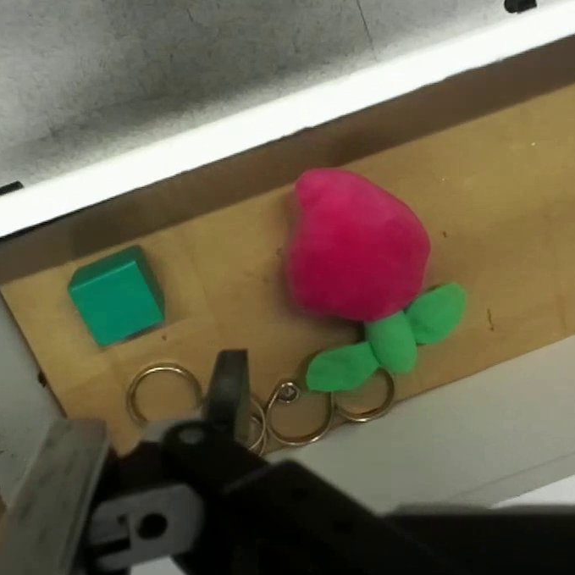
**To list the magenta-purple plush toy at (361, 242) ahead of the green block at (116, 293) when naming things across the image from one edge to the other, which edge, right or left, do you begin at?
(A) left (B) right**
(B) right

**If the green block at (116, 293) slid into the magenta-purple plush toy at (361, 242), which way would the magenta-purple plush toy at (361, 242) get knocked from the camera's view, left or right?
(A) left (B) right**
(B) right

